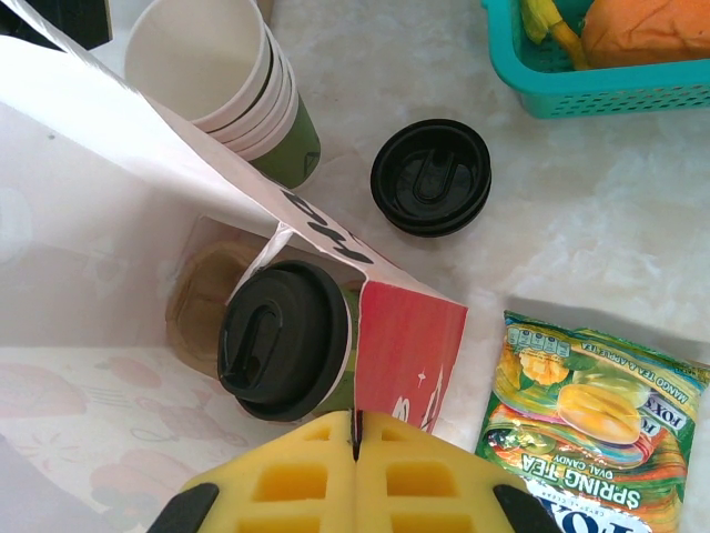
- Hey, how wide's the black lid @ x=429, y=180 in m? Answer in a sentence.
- Width-wise, the black lid @ x=429, y=180 comes in at 0.089 meters.
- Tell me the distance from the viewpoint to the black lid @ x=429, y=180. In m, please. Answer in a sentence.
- The photo places the black lid @ x=429, y=180 at a depth of 0.342 meters.
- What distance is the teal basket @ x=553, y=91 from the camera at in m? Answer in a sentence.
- The teal basket @ x=553, y=91 appears at a camera distance of 0.246 meters.
